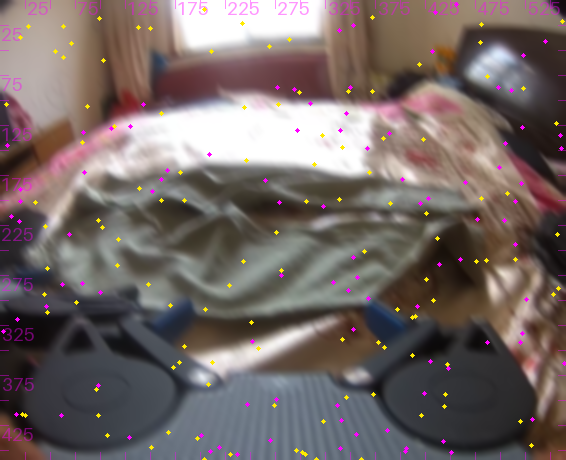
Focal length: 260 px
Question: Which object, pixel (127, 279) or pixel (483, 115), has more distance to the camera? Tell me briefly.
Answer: Comparing how far pixel (127, 279) and pixel (483, 115) are from the camera, the farther is pixel (483, 115).

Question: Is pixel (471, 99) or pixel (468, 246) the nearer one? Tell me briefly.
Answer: Checking pixel (471, 99) against pixel (468, 246), the one with less depth is pixel (468, 246).

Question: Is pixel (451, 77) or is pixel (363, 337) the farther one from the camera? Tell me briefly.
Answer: Ranking pixel (451, 77) and pixel (363, 337) by depth, the farther comes out as pixel (451, 77).

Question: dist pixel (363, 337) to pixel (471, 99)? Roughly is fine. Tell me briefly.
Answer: Pixel (363, 337) and pixel (471, 99) are 105cm apart.

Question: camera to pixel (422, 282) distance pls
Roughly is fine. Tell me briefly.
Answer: From the lens, pixel (422, 282) is about 27cm away.

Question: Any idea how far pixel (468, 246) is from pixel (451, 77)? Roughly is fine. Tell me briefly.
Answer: The distance of pixel (468, 246) from pixel (451, 77) is about 137cm.

